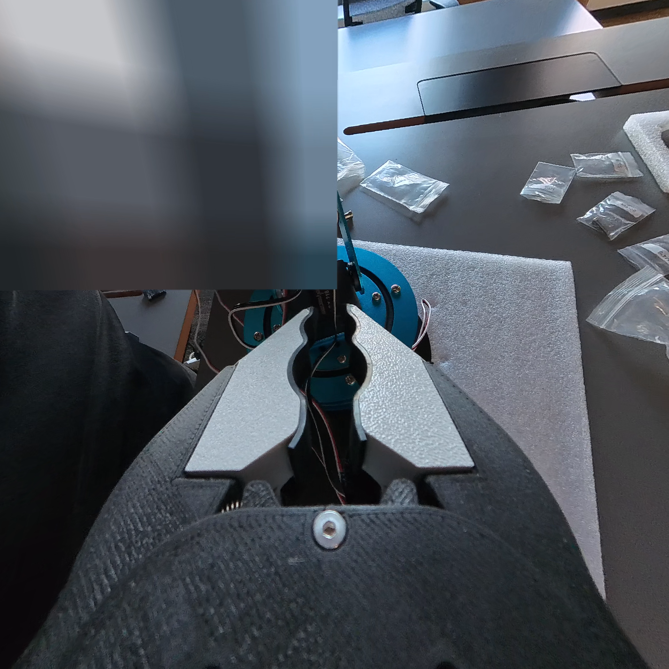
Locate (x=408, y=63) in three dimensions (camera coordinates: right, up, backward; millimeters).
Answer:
(125, 454, -471)

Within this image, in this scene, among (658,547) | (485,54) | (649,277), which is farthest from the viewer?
(485,54)

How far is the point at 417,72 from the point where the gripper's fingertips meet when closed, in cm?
52.7

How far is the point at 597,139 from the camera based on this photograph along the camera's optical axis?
1.102 ft

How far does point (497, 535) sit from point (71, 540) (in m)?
0.254

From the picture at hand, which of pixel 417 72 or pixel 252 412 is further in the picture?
pixel 417 72

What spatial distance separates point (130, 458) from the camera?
226 mm

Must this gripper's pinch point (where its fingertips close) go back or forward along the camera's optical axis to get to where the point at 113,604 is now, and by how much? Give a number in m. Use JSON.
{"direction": "back", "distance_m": 0.111}

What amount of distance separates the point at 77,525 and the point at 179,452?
20.0 cm

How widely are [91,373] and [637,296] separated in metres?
0.432

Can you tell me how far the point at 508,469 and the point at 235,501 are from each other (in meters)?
0.061

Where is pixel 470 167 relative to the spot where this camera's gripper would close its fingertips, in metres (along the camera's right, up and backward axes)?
(0.170, 0.193, -0.194)

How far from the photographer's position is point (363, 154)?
38.6cm

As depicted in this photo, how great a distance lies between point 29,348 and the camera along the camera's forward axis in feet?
0.596

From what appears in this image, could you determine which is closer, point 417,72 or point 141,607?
point 141,607

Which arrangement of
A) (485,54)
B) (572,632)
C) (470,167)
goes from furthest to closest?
(485,54) → (470,167) → (572,632)

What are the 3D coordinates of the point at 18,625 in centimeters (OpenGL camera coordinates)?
(-17.5, -16.2, -15.6)

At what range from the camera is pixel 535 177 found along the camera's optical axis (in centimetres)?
32.5

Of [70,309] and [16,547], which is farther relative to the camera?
[70,309]

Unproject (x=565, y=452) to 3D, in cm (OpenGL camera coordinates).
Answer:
(16.9, -8.6, -20.5)

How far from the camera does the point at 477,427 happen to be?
74 mm

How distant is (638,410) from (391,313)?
0.675ft

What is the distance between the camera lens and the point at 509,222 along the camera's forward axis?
11.97 inches

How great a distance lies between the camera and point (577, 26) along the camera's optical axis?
1.147 metres

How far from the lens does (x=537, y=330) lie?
0.806 ft

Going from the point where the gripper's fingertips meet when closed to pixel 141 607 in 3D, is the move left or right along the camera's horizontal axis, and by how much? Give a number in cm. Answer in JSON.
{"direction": "left", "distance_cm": 2.7}

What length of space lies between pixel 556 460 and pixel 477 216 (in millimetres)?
248
